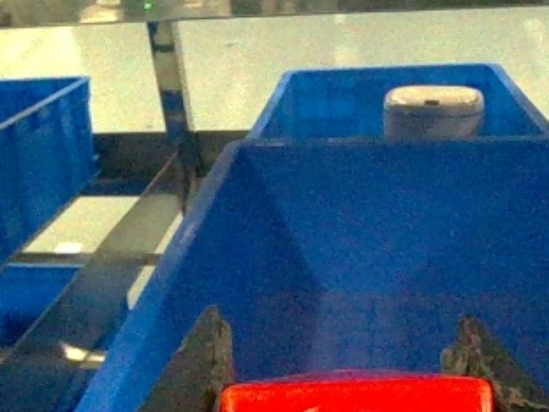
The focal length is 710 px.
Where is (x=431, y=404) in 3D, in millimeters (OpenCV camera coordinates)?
(18, 23, 81)

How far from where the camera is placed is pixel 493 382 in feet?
0.266

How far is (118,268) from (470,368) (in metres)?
0.780

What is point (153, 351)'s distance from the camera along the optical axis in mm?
419

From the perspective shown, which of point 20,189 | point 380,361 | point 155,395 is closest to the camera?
point 155,395

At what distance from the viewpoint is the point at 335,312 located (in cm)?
70.9

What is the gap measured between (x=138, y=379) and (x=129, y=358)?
13 mm

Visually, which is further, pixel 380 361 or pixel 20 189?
pixel 20 189

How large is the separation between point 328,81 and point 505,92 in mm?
262

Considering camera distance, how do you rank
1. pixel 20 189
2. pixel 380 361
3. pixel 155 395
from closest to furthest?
pixel 155 395 < pixel 380 361 < pixel 20 189

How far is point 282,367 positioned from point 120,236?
30.3 cm

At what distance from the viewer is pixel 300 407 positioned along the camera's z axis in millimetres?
80

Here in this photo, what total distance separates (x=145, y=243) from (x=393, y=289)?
34.9cm

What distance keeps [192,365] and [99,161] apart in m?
1.124

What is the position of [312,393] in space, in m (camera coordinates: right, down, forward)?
(0.004, 0.021, 0.081)

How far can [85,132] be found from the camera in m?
1.119

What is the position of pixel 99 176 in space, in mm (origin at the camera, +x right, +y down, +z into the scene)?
(-290, -49, 1166)

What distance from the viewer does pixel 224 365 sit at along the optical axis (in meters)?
0.084

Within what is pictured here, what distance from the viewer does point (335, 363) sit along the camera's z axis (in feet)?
2.100

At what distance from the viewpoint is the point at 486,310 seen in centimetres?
69.0

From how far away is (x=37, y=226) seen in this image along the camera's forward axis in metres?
0.958

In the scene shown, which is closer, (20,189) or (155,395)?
(155,395)
